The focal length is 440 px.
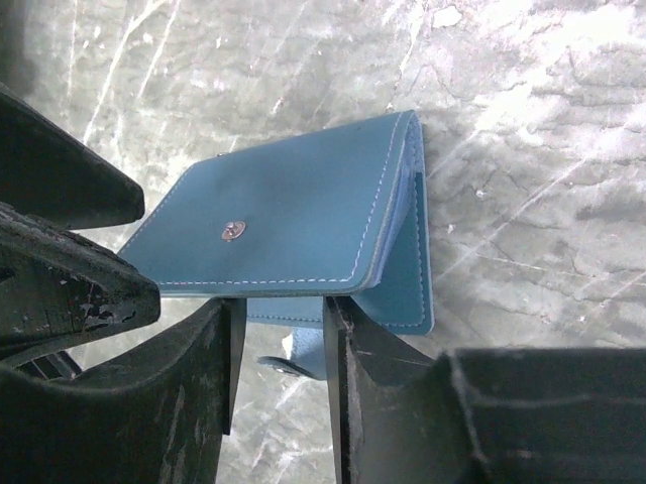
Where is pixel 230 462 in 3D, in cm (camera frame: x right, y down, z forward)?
(-4.7, 11.2, 22.1)

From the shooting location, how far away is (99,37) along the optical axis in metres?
0.25

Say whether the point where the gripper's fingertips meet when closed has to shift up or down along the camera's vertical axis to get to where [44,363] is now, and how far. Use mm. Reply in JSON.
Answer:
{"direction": "down", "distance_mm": 69}

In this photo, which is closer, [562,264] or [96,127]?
[562,264]

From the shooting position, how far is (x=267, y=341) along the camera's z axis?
20.0 cm

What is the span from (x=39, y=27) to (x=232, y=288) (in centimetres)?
27.9

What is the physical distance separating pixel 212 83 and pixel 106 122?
88 millimetres

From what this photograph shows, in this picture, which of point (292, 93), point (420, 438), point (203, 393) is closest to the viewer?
point (420, 438)

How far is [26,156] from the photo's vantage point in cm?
12.1

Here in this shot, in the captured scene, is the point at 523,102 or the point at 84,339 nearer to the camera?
the point at 84,339

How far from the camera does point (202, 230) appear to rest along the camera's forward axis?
146 mm

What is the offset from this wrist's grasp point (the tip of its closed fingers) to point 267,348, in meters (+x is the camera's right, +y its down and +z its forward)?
(-0.012, 0.031, 0.052)

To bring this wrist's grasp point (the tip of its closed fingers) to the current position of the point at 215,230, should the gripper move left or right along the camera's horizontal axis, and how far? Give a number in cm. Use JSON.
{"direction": "left", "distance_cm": 2.2}

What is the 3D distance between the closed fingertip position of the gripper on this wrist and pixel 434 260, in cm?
5.5

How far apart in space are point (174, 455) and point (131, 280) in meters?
0.05

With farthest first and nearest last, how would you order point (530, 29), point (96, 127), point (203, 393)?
point (96, 127) > point (530, 29) > point (203, 393)

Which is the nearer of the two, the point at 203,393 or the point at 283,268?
the point at 203,393

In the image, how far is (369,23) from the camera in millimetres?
162

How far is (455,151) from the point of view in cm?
15.1

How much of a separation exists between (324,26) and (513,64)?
73 millimetres

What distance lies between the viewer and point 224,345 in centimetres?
11.1

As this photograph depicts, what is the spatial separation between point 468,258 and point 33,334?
0.13 meters

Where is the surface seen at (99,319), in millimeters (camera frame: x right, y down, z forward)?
(-53, 18, 101)

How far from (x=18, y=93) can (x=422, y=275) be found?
31.7cm

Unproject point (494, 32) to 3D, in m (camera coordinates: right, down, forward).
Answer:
(0.054, -0.067, 0.141)

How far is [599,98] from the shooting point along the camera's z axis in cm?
12.9

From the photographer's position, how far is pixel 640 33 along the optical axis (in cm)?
12.3
